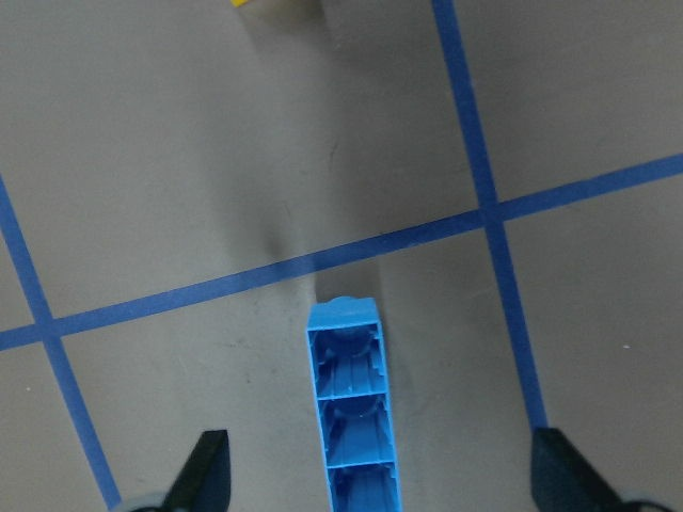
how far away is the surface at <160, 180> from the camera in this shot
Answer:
23.2 centimetres
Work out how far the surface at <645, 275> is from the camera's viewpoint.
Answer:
24.5 centimetres
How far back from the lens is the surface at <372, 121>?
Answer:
22.8 centimetres
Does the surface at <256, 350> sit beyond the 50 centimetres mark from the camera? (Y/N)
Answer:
N
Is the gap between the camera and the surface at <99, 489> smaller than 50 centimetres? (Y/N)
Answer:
Y
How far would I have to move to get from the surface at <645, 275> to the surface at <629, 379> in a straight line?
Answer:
5.5 centimetres
